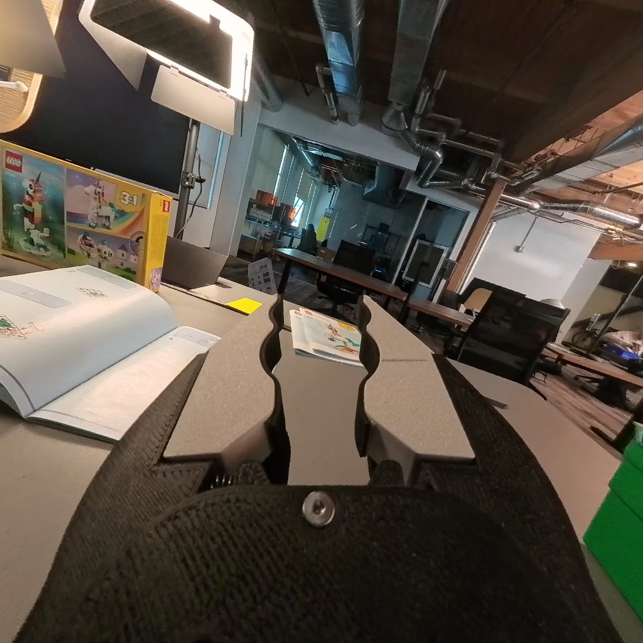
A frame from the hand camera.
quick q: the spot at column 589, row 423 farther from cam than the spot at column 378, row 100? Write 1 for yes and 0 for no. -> 0
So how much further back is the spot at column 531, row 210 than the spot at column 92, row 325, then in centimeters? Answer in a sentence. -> From the viewpoint, the spot at column 531, row 210 is farther than the spot at column 92, row 325 by approximately 442.6 cm.
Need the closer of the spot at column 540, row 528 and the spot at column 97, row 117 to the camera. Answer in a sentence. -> Out of the spot at column 540, row 528 and the spot at column 97, row 117, closest to the camera is the spot at column 540, row 528.
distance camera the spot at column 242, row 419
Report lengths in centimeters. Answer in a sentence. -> The camera is separated from the spot at column 242, row 419 by 7.1 cm.
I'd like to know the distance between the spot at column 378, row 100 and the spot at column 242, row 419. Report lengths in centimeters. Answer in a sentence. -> The estimated distance from the spot at column 242, row 419 to the spot at column 378, row 100 is 537.7 cm.
